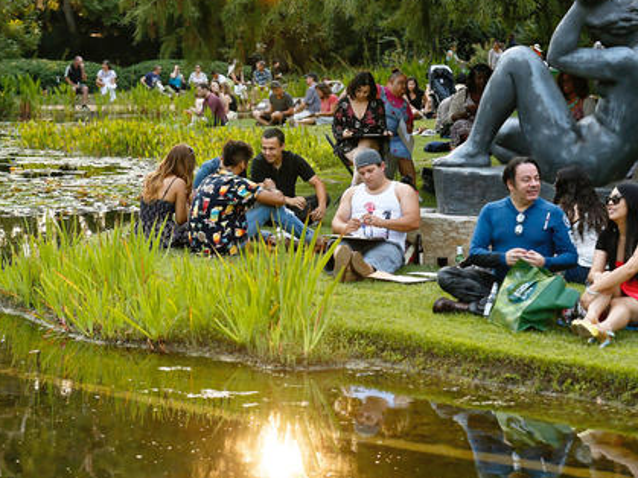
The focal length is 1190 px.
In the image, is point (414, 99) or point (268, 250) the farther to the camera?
point (414, 99)

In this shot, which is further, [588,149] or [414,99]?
[414,99]

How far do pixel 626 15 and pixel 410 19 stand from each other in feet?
9.56

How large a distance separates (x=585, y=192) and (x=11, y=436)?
4.40m

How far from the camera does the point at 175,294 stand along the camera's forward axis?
23.2 feet

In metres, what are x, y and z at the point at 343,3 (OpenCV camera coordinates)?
(0.21, -2.06, 10.43)

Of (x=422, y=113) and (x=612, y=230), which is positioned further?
(x=422, y=113)

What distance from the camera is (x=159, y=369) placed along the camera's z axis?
6.65m

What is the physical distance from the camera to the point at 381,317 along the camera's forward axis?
23.2 ft

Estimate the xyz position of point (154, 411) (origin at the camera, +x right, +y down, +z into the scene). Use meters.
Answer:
(-0.80, 0.85, 5.78)

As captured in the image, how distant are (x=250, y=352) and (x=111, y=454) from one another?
1794mm

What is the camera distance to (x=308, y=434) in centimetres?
542

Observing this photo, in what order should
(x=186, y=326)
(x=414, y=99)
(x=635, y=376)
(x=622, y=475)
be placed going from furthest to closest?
(x=414, y=99), (x=186, y=326), (x=635, y=376), (x=622, y=475)

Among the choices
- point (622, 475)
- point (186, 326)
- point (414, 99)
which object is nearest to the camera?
point (622, 475)

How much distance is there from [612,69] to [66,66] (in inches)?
1216

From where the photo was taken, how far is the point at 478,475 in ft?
15.9

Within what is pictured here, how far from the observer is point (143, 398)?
19.8 feet

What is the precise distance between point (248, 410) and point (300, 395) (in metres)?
0.37

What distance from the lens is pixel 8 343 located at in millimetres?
7215

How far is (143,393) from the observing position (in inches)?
241

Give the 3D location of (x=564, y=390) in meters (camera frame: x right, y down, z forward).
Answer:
(1.23, 0.76, 6.01)

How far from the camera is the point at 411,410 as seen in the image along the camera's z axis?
578 centimetres

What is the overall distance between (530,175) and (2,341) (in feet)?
11.0
